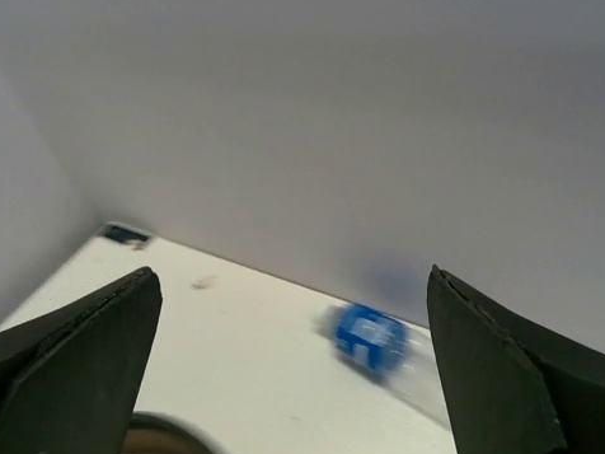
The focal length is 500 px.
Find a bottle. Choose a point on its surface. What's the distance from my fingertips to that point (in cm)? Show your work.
Where the fingertips would meet: pixel (293, 280), depth ≈ 14.9 cm
Bottle: pixel (392, 351), depth ≈ 55.2 cm
Forward = object depth - fingertip depth = 55.2 - 14.9 = 40.3 cm
Right of the fingertips ≈ 9.3 cm
Down from the fingertips ≈ 12.4 cm
Total distance = √(forward² + right² + down²) = √(40.3² + 9.3² + 12.4²) = 43.2 cm
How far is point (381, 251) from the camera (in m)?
0.558
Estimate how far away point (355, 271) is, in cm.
61.2
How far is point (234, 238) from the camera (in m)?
0.714
